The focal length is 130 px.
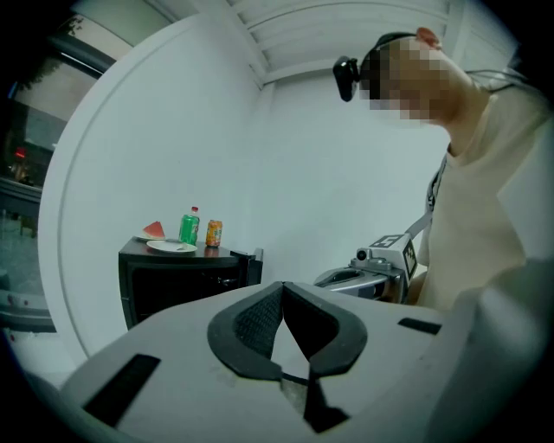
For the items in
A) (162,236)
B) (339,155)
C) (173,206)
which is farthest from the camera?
(339,155)

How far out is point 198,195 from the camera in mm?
687

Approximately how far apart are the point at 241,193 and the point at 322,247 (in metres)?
0.659

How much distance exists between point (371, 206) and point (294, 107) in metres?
1.034

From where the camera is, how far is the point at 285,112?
95.1 cm

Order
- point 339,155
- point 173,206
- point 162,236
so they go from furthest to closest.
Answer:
1. point 339,155
2. point 173,206
3. point 162,236

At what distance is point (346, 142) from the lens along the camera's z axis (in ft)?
2.416

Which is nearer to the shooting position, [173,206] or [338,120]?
[173,206]

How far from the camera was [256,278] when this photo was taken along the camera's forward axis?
416mm

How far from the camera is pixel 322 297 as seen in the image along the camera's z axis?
0.077 m

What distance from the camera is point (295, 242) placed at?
0.752 m

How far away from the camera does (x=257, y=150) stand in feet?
3.117

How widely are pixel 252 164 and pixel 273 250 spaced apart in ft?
2.128

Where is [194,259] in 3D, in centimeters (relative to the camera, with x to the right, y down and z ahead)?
(-22.9, 10.2, 30.6)

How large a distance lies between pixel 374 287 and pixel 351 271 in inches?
2.22

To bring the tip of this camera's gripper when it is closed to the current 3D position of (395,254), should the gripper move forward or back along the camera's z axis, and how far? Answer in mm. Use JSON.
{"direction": "forward", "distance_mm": 40}

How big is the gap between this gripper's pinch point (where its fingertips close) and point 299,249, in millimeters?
647

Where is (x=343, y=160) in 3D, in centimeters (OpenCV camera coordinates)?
(39.5, -37.9, 72.8)

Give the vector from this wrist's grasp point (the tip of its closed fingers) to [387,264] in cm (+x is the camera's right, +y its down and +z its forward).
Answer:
(14.9, 1.0, 4.4)

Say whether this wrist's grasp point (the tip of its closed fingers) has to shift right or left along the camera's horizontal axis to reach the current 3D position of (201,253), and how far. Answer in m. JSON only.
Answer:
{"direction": "left", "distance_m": 0.248}

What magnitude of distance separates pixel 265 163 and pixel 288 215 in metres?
0.448

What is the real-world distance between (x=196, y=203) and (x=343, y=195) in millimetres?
848

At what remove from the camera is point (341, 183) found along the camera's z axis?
0.712 m

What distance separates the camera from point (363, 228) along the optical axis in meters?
0.634

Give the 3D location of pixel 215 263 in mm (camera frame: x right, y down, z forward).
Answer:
(-191, 126, 353)

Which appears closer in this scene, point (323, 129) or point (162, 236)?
point (162, 236)
